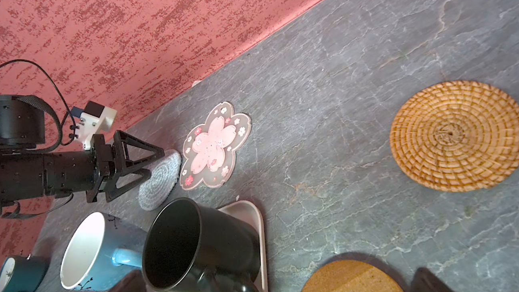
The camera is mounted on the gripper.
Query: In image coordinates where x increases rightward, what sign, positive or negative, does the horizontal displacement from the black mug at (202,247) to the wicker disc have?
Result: positive
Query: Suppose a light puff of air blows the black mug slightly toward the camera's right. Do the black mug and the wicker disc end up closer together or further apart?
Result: closer together
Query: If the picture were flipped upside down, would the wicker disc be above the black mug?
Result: no
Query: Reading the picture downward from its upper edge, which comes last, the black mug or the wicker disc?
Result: the black mug
